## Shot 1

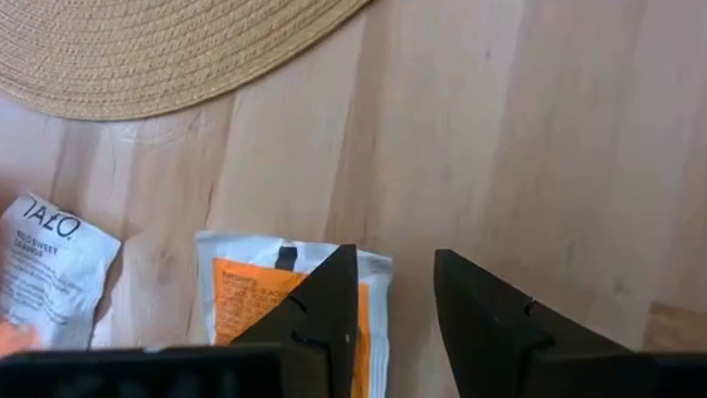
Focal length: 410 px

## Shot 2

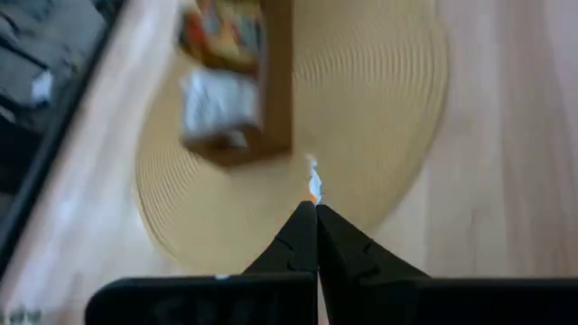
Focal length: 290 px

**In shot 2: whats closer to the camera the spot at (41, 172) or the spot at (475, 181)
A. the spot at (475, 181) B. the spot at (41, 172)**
A

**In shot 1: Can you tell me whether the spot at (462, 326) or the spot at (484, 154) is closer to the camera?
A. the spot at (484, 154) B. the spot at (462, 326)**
B

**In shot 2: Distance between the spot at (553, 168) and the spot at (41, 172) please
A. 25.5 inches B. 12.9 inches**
A

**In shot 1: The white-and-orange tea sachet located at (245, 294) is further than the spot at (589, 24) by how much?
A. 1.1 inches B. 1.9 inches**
A

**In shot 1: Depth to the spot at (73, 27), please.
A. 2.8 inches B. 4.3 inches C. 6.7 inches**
C

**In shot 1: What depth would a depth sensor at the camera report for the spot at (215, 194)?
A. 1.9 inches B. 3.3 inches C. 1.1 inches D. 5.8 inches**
D

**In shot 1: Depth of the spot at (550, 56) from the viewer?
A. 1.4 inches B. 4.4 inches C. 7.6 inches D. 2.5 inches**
B

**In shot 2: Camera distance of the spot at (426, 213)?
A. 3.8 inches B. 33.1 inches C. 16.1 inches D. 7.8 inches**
D

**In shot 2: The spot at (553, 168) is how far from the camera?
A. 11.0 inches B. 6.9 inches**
B

